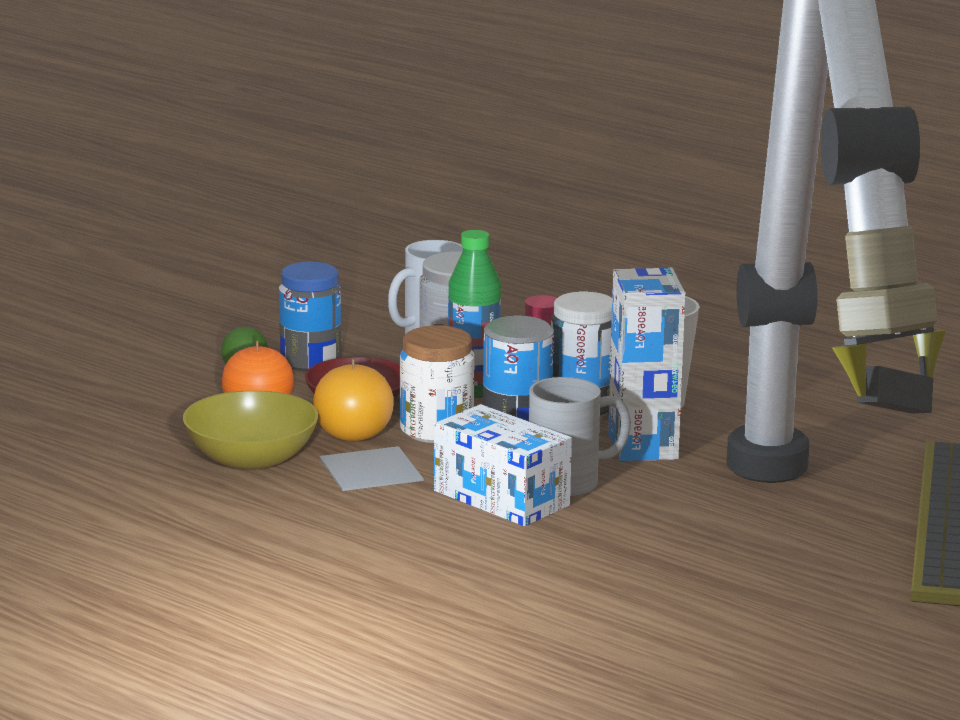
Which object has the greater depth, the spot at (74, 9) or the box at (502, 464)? spot at (74, 9)
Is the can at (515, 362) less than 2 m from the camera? nope
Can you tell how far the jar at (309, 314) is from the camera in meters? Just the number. 3.06
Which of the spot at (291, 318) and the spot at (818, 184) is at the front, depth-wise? spot at (291, 318)
